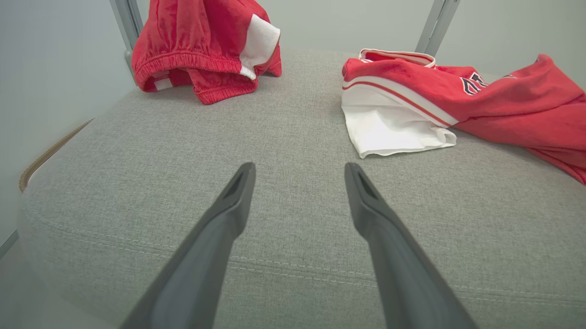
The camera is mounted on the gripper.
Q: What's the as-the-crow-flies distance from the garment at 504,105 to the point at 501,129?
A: 2.7 cm
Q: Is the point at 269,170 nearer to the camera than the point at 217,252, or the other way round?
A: the point at 217,252
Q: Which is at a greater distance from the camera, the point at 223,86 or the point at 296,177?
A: the point at 223,86
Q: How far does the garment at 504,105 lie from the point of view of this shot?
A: 23.3 cm
